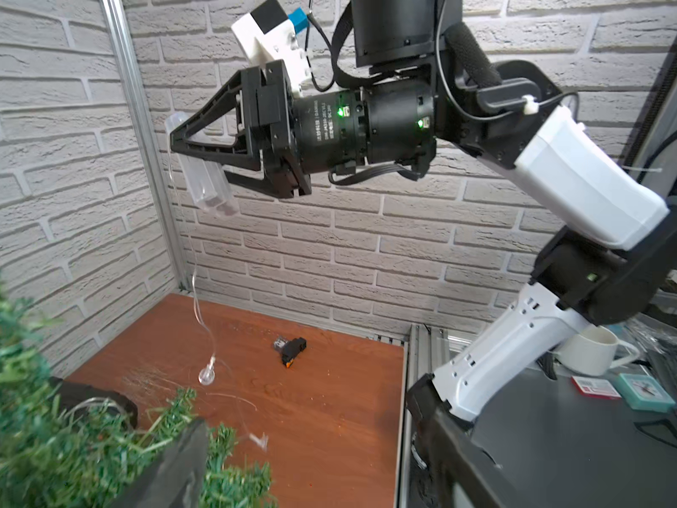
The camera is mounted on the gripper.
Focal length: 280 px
> Check whether the round bulb at (207, 375) lies at a greater depth than the star at (259, 439).
A. No
B. Yes
B
> Check whether the point at (326, 243) lies at a greater depth than the point at (387, 398).
A. Yes
B. No
A
> Check whether the point at (95, 349) lies at a greater depth than the point at (373, 158).
A. No
B. Yes
B
> Check whether the point at (572, 440) lies at a greater depth than the point at (509, 280).
A. No
B. Yes
A
> What's the depth of the point at (136, 220) in this frame?
A. 1118 mm
B. 730 mm
B
